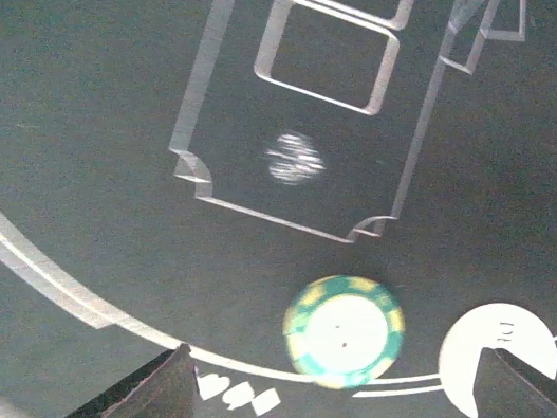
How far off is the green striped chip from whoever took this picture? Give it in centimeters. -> 14.6 centimetres
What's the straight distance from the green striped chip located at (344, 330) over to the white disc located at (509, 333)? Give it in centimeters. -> 6.9 centimetres
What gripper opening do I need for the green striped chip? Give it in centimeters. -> 4.3 centimetres
